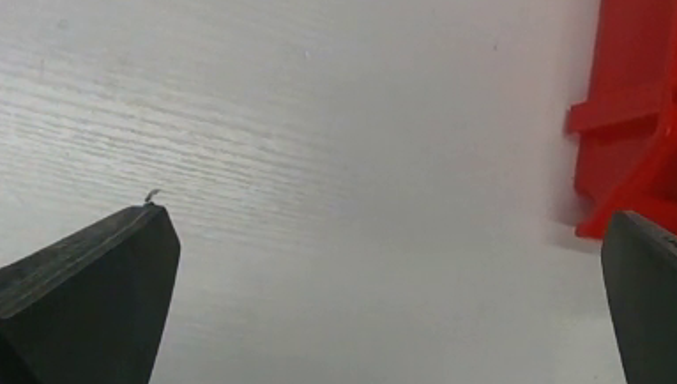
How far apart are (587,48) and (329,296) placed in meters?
0.174

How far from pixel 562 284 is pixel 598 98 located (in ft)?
0.286

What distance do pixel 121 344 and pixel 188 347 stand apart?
180mm

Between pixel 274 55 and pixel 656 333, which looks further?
pixel 274 55

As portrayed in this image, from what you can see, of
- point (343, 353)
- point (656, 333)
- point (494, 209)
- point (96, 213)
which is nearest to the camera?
point (656, 333)

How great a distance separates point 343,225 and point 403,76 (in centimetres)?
7.1

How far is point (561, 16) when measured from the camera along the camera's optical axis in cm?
36.1

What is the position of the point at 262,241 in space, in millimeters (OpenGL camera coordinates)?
(-30, -19, -316)

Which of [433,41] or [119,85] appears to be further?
[433,41]

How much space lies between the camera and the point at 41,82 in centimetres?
29.7

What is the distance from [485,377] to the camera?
1.106 ft

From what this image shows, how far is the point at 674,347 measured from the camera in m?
0.105

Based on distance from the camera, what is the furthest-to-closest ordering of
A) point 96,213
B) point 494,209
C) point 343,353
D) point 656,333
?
point 494,209, point 343,353, point 96,213, point 656,333

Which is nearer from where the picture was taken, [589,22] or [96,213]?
[96,213]

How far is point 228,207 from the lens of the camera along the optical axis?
1.026 feet

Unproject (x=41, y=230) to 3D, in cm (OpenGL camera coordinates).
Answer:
(-10.8, -1.4, -29.4)

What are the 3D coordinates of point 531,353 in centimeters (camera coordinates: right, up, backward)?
(8.7, -7.2, -34.4)

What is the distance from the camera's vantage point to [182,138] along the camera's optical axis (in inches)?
12.21

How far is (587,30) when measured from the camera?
36.4 centimetres

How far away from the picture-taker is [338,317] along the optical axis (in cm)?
32.1

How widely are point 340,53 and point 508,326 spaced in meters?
0.142

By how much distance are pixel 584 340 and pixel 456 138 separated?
0.111 m

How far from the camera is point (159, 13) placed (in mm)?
311
